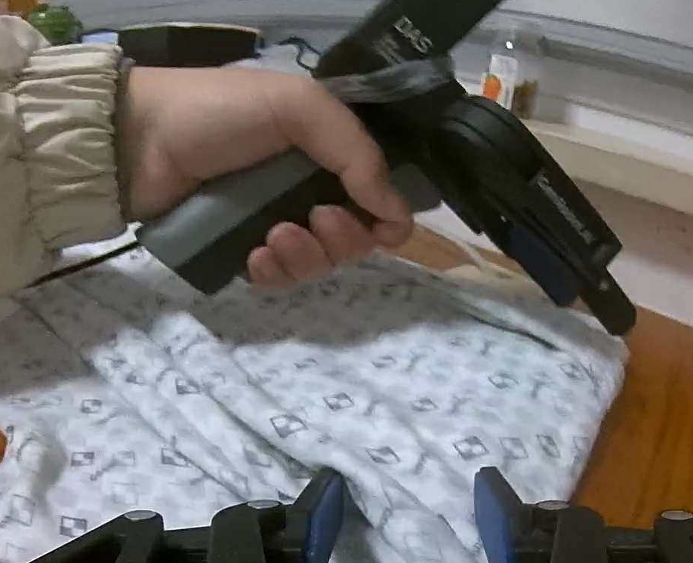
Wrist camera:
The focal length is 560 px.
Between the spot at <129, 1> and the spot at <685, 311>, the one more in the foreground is the spot at <685, 311>.
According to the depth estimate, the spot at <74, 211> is 210 millimetres from the camera.
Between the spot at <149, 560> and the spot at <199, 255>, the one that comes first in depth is the spot at <149, 560>.
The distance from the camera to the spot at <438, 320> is 266 millimetres.
